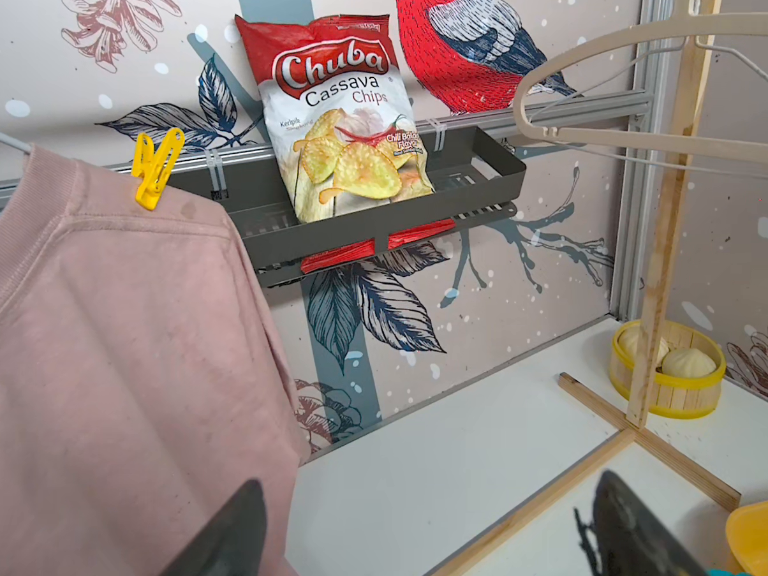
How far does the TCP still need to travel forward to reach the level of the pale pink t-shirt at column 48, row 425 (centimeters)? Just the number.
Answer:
7.7
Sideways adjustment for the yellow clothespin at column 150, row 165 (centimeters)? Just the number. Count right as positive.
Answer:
-17.0
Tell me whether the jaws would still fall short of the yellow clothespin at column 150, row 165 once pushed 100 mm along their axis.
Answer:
yes
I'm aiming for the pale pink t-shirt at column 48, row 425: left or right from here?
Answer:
left
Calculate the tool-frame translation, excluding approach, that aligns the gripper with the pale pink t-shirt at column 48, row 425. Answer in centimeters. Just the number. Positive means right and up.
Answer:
(-16.8, -6.5)
